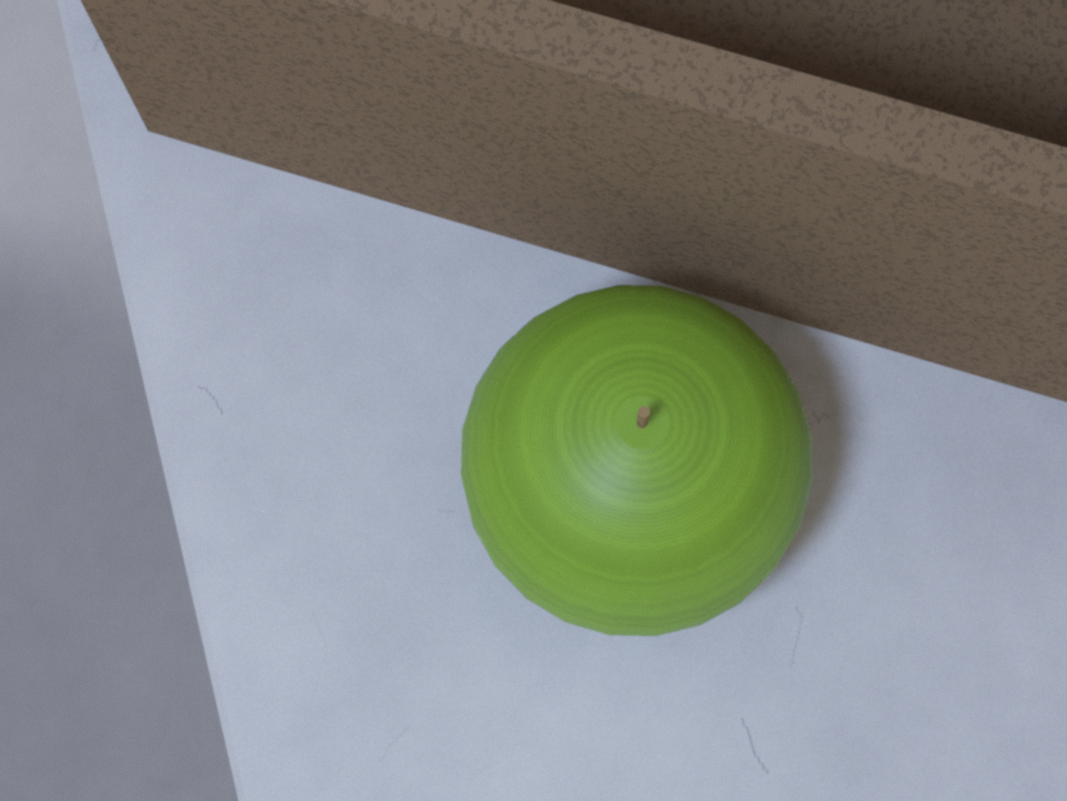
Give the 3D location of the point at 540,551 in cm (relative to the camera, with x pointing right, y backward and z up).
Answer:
(0.1, -46.1, -3.3)

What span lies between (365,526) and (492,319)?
6.2 cm

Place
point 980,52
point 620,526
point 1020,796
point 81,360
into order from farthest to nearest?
point 81,360 → point 980,52 → point 1020,796 → point 620,526

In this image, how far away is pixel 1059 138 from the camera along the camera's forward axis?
0.543 meters

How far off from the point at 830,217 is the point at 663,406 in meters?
0.055

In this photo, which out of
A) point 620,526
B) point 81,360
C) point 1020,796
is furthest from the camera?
point 81,360

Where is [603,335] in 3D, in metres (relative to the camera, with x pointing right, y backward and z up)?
(0.015, -0.462, 0.014)

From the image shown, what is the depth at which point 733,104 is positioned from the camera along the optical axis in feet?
1.383

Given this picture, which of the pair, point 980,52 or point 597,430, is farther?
point 980,52

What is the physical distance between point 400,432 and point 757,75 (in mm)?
151

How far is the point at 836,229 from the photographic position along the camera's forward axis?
1.516 ft

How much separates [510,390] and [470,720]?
0.093m

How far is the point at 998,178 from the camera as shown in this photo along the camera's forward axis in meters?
0.417

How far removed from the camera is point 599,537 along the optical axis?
0.453m

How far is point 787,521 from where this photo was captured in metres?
0.469

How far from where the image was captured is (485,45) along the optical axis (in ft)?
1.394

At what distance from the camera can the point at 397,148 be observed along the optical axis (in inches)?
19.72

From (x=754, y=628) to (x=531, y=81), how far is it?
157mm

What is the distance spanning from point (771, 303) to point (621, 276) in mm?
40

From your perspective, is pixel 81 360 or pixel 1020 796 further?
pixel 81 360

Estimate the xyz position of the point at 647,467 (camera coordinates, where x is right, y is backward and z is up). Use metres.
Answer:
(0.024, -0.450, -0.014)

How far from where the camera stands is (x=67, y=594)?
4.349ft

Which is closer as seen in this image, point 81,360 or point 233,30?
point 233,30
